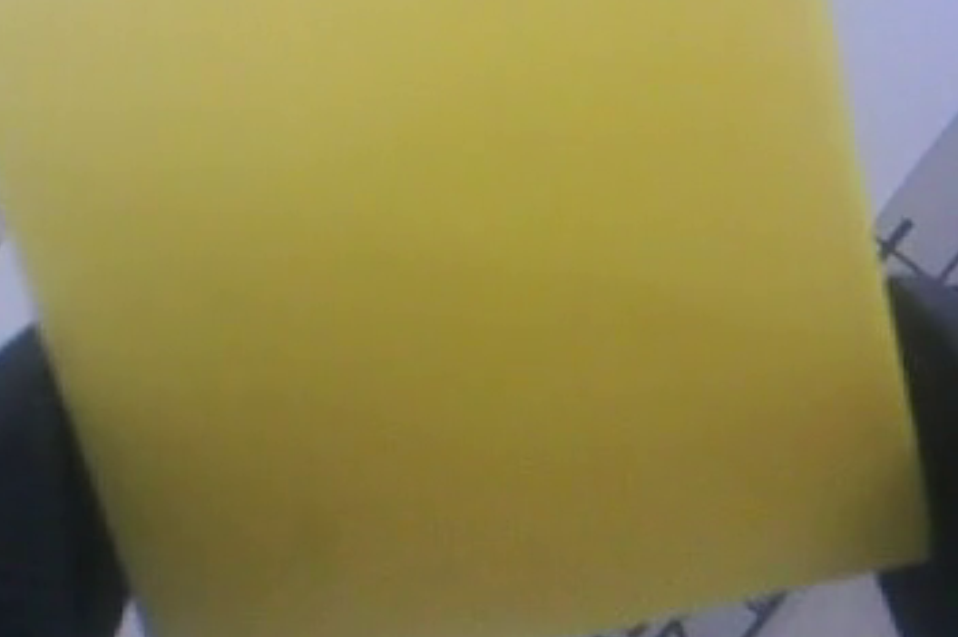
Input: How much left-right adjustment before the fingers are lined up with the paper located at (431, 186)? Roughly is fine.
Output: Left 4 millimetres.
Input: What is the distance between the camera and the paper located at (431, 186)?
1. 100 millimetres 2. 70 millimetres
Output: 1. 100 millimetres
